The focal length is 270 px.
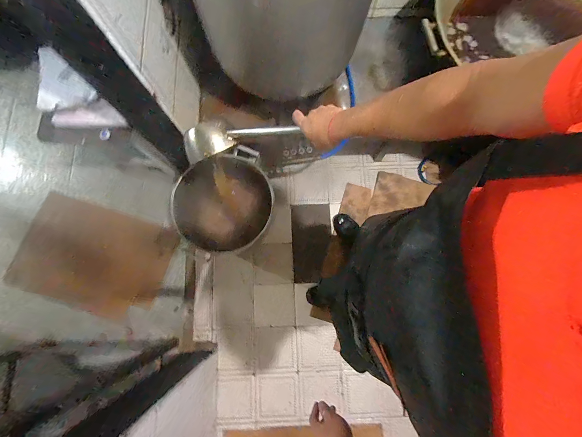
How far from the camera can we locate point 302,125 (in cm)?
56.7

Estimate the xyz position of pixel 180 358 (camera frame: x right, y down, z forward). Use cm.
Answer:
(-47.8, 60.5, 116.8)

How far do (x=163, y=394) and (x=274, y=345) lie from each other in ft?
1.563

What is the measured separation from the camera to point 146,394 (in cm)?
101.7

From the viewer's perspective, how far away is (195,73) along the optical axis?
106.3 centimetres

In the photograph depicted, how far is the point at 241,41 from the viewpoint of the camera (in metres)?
0.939

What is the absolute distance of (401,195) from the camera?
4.530ft

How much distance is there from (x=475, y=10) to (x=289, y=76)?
0.814 metres

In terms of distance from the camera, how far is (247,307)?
1294 millimetres

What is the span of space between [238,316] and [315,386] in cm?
46.6

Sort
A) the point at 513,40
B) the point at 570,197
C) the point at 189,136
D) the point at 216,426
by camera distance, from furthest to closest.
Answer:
the point at 216,426
the point at 513,40
the point at 189,136
the point at 570,197

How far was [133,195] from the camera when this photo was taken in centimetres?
140.4

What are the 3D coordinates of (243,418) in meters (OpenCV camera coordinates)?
(-0.204, 0.856, 1.158)

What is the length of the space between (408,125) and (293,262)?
1.038 meters

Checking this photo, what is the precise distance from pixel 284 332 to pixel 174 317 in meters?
0.506

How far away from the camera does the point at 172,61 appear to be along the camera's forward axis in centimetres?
87.4

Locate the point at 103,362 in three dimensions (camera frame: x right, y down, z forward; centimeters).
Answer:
(-82.2, 63.1, 118.5)

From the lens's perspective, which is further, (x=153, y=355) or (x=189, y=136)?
(x=153, y=355)

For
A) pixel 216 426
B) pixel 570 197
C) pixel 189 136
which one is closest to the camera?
pixel 570 197

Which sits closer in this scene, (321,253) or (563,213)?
(563,213)

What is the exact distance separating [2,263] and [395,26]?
2.189m

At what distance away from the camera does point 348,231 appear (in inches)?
51.97

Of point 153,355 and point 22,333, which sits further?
point 22,333
